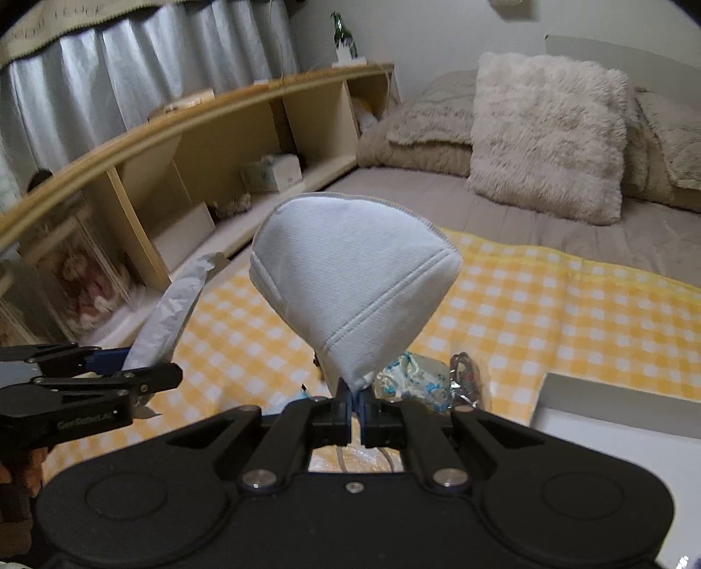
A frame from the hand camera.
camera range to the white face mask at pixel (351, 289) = 10.1 centimeters
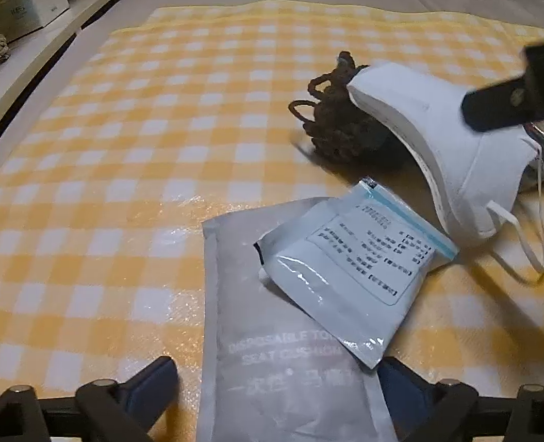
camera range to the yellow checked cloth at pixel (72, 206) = 22.5 centimeters
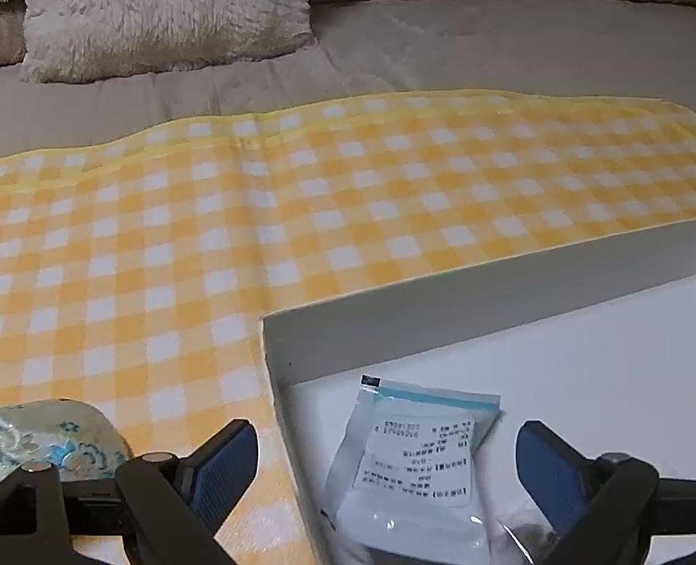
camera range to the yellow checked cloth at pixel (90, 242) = 35.5 centimeters
